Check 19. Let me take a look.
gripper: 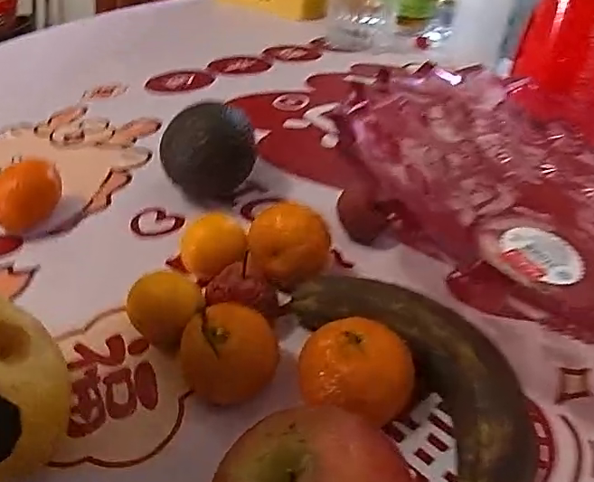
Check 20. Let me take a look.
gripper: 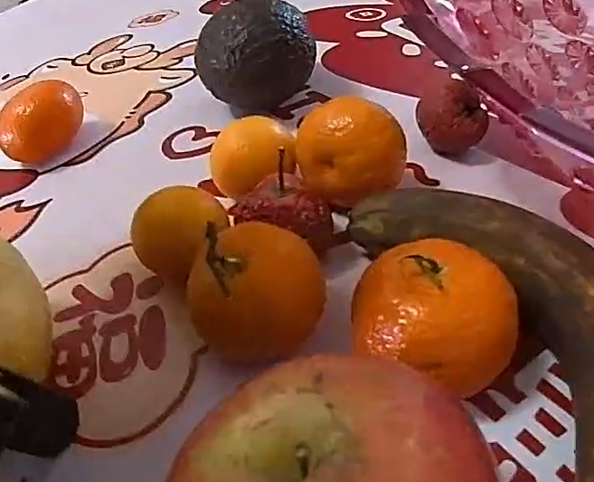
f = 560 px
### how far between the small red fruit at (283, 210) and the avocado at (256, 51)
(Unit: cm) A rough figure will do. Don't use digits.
ten centimetres

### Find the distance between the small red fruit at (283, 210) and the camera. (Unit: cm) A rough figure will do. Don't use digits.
seventeen centimetres

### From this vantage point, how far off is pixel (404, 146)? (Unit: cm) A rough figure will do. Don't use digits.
nineteen centimetres

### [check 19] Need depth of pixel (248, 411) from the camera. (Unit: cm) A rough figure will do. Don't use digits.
twenty-one centimetres

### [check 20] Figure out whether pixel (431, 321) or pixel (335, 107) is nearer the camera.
pixel (431, 321)

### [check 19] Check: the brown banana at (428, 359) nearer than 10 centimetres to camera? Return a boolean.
false

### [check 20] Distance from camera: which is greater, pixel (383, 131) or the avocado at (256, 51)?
the avocado at (256, 51)

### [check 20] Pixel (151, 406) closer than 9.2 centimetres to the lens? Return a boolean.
false

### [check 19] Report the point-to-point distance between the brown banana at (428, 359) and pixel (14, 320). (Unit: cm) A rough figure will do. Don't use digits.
sixteen centimetres

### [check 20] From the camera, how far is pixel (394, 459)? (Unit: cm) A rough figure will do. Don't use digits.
eight centimetres

